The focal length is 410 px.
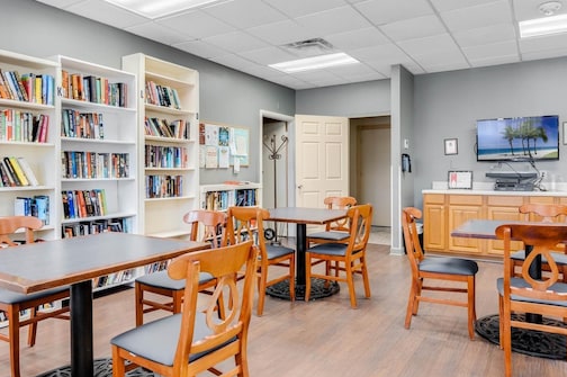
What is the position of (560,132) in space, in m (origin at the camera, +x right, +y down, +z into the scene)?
(3.69, -0.75, 5.18)

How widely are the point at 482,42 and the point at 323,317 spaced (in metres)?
3.66

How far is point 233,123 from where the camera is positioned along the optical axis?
5.89 metres

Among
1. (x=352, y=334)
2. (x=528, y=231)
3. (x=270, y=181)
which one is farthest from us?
(x=270, y=181)

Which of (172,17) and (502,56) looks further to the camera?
(502,56)

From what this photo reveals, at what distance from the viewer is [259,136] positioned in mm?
6377

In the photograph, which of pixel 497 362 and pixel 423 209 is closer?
pixel 497 362

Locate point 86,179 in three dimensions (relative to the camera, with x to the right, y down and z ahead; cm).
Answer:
(-179, -9, 380)

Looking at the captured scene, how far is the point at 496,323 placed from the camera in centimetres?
301

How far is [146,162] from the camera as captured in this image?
14.6ft

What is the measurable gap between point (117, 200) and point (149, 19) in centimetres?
187

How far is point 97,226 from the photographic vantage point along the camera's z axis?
4.01 meters

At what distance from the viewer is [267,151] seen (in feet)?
24.3

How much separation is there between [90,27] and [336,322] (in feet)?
11.9

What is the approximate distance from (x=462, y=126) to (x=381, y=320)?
3819 millimetres

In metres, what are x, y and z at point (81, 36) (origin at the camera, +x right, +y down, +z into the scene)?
(-1.96, -1.48, 4.03)

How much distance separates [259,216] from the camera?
322 cm

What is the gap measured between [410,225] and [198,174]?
270cm

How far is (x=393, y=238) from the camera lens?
230 inches

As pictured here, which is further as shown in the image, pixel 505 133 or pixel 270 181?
pixel 270 181

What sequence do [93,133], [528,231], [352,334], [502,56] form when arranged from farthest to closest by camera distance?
[502,56], [93,133], [352,334], [528,231]

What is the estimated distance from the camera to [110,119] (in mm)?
4256

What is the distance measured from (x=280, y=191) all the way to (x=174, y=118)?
112 inches
